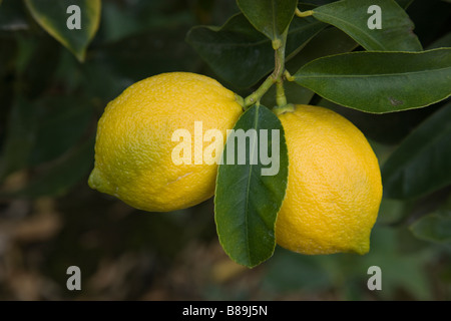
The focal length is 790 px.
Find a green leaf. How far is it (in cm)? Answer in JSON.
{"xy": [251, 188], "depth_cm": 36.5}
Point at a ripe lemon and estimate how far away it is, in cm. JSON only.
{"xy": [152, 140], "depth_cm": 36.0}
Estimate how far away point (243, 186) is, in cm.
36.5
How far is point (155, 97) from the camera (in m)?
0.37
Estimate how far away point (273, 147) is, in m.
0.36
